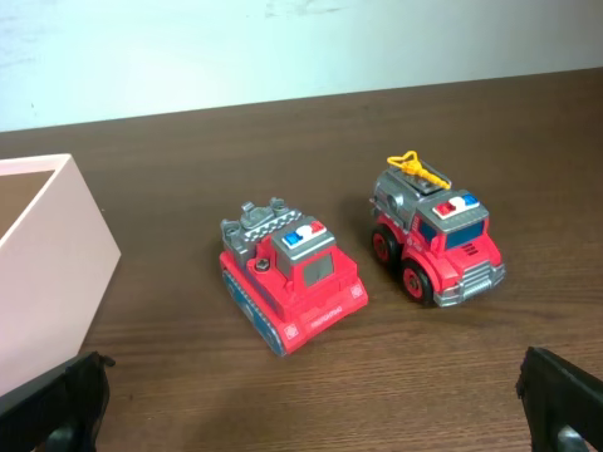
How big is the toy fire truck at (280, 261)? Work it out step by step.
Physical size ≈ 9.6 cm
Endpoints: (244, 214), (328, 325)
Size in the image = sqrt((328 - 244)^2 + (325 - 214)^2) = 139 px
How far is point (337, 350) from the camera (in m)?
0.27
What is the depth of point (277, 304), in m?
0.24
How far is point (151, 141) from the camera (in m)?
0.53
